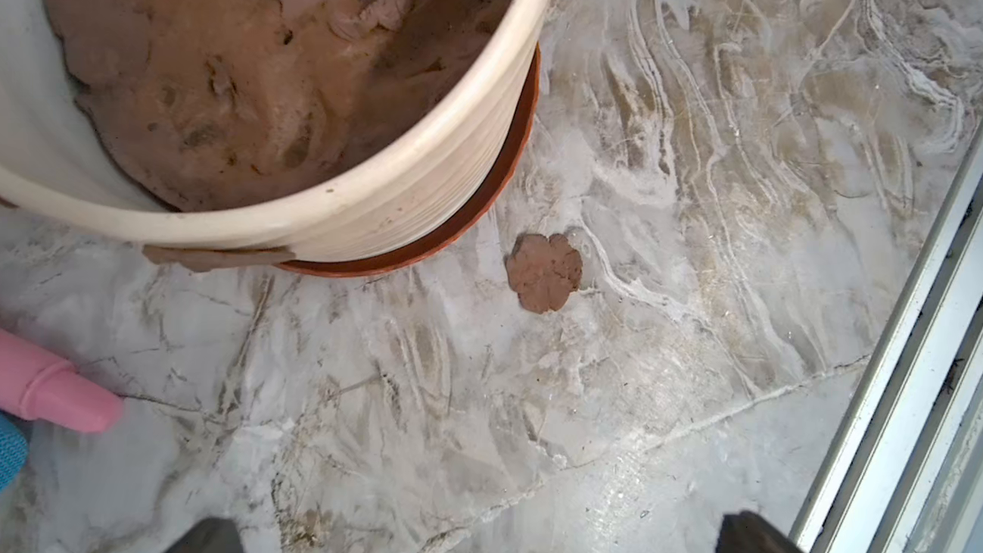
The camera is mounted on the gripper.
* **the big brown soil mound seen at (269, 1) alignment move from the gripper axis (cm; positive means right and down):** [-7.8, -8.1]
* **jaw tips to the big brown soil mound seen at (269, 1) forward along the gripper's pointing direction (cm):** 14.4
